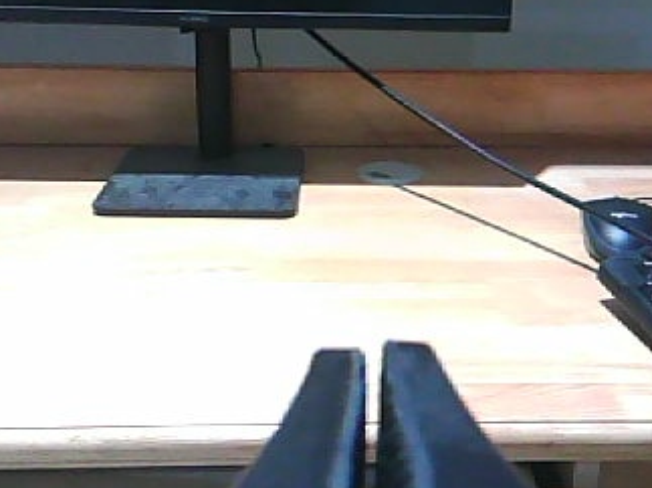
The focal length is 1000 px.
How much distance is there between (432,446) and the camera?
3.61 inches

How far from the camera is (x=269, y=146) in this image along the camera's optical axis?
3.351 ft

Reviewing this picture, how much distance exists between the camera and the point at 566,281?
2.485 feet

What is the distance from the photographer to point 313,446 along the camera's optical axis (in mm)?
92

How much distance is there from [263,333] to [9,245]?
25.0cm

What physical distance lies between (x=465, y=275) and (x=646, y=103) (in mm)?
433

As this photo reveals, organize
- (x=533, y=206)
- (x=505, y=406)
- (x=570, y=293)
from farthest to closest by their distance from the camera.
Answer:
(x=533, y=206), (x=570, y=293), (x=505, y=406)

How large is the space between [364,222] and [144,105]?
30.8 cm

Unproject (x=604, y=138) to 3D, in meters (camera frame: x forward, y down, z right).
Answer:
(1.078, -0.116, 0.307)

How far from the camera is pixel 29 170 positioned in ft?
3.166

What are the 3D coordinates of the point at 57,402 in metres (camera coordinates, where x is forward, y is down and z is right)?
(0.589, 0.090, -0.153)

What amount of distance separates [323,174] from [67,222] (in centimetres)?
25.1

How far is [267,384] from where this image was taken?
61.2 centimetres

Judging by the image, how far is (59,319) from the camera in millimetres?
683

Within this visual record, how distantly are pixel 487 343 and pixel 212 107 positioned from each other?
0.423 m

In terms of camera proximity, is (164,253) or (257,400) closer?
(257,400)

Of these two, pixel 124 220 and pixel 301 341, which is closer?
pixel 301 341

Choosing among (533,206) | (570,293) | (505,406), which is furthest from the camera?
(533,206)

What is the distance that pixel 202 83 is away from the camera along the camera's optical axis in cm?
95.9

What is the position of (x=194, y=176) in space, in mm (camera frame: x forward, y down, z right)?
(933, -63, -121)

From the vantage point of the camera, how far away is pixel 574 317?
0.700 meters

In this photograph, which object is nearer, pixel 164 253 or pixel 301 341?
pixel 301 341

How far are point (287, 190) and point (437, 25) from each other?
20.0 cm
